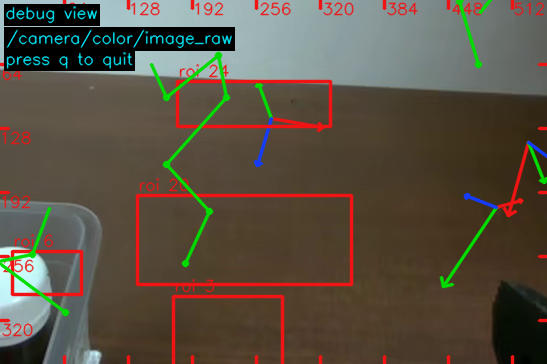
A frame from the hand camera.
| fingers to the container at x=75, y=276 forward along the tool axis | 8.1 centimeters |
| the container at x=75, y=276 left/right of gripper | left |
